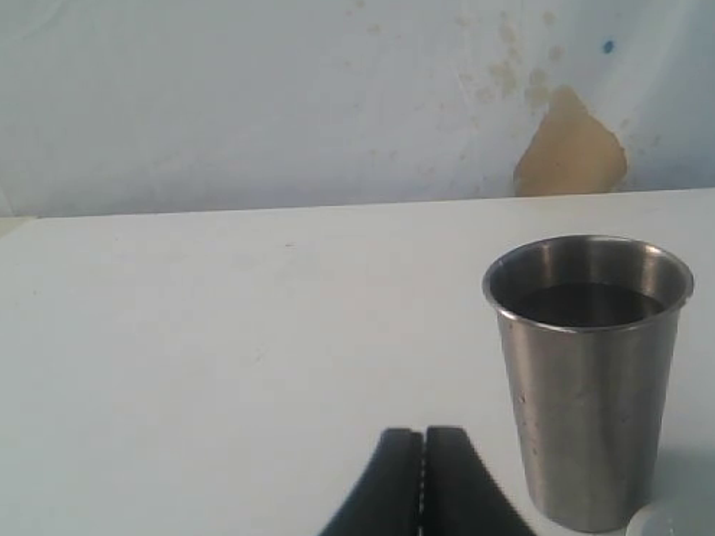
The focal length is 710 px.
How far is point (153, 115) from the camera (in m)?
0.79
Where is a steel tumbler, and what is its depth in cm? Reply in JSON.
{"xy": [585, 382], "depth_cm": 29.3}
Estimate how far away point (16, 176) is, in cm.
85.4
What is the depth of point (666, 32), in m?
0.68
